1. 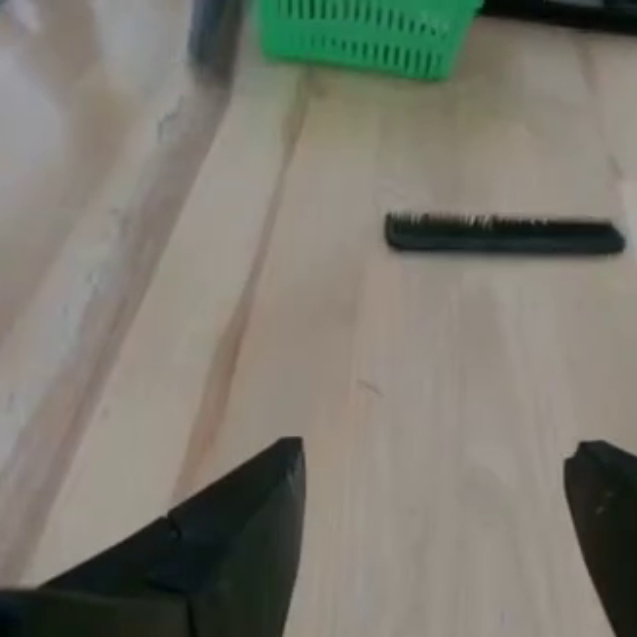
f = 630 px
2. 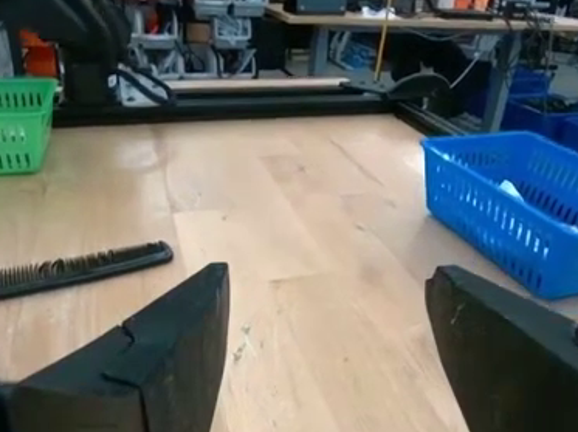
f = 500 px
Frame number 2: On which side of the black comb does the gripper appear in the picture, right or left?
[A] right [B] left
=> A
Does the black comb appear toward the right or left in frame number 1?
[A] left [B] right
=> B
